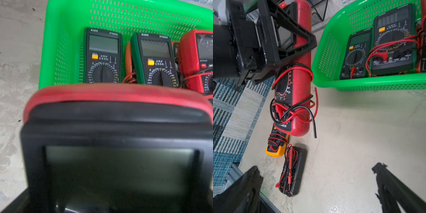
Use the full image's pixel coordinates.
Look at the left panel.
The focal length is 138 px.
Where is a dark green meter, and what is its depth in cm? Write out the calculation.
Position in the image: (103, 56)
Opposite edges: (85, 55), (120, 55)
Apparent size = 120 − 85 = 35 px
True size ≈ 7.2 cm
Depth = focal length × true size / apparent size = 138 × 7.2 / 35 = 28.4 cm
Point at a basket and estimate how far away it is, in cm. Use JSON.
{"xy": [49, 35], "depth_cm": 19.9}
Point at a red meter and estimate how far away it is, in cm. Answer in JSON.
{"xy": [204, 62], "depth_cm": 24.4}
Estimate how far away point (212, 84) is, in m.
0.24
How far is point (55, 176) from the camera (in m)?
0.06
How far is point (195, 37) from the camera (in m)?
0.24
